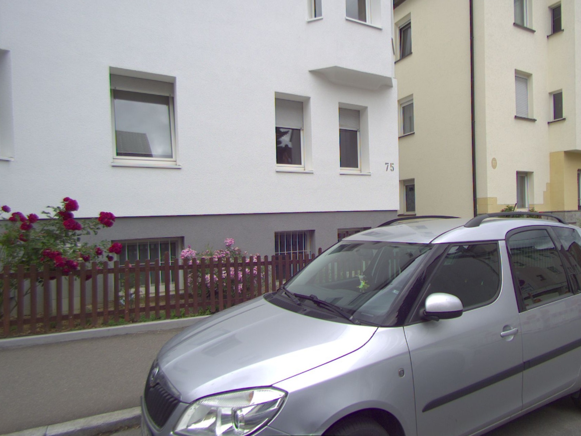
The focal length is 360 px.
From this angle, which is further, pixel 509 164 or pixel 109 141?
pixel 509 164

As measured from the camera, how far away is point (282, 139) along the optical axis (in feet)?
42.8

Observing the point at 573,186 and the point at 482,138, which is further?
the point at 573,186

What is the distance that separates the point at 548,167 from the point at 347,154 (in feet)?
28.6

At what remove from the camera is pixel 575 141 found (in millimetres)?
12535

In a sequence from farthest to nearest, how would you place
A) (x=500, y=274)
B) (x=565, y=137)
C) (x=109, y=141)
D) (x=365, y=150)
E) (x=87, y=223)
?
(x=565, y=137)
(x=365, y=150)
(x=109, y=141)
(x=87, y=223)
(x=500, y=274)

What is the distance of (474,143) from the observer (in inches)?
469

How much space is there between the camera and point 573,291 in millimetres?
2784

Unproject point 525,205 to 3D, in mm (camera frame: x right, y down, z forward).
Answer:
(8899, -460, 12957)

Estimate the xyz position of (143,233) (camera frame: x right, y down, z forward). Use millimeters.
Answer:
(-2575, 269, 6504)

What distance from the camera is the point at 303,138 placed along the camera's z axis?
806 cm

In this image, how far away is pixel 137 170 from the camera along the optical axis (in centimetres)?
644

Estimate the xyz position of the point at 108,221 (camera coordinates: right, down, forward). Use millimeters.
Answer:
(-2429, 46, 4964)

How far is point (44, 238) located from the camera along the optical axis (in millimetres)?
4733

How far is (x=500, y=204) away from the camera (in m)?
12.0

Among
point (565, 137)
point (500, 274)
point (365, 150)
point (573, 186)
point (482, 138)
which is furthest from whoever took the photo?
point (573, 186)

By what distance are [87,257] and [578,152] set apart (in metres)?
16.7

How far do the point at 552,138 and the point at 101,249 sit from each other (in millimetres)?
15183

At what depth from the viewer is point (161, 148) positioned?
7.31 m

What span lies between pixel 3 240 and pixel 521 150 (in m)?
14.6

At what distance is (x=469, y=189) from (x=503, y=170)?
136 centimetres

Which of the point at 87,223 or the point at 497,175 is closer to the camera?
the point at 87,223

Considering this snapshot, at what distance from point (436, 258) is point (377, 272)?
4.72ft
